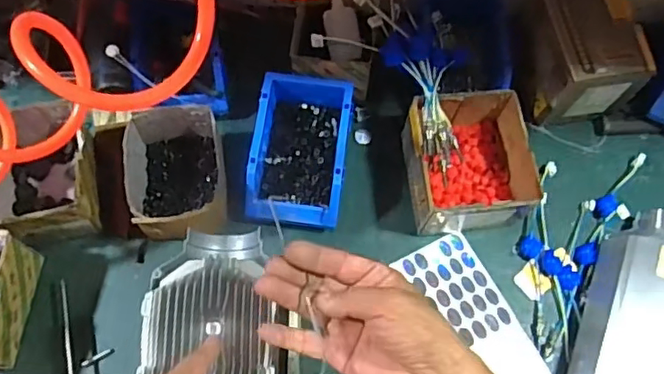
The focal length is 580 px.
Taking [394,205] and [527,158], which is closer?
[527,158]

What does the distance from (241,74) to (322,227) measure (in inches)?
9.56

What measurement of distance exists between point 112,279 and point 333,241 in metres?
0.280

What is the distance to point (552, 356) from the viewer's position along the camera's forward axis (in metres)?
0.698

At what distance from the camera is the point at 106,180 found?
0.782 metres

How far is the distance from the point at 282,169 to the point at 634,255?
17.13 inches

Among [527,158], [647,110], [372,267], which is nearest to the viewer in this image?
[372,267]

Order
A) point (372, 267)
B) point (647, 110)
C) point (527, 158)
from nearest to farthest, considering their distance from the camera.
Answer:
1. point (372, 267)
2. point (527, 158)
3. point (647, 110)

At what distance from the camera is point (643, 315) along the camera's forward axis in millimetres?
644

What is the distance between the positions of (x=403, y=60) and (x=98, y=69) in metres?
0.369

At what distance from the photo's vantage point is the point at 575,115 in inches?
30.91

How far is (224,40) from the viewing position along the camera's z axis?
0.777 m

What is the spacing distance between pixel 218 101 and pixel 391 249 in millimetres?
296

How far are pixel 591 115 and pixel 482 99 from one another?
19.1 centimetres

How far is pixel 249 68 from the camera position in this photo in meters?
0.789

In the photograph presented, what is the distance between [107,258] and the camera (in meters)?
0.724

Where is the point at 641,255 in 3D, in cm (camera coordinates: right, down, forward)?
(35.6, 7.9, 66.4)

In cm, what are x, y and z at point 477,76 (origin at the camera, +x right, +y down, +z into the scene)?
(20.6, -15.7, 81.7)

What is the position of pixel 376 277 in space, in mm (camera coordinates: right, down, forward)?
(35, 72, 455)

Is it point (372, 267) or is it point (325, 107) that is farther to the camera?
point (325, 107)

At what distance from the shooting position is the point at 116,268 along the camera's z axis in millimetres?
719

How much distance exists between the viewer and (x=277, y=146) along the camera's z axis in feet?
2.532

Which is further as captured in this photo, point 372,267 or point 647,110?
point 647,110
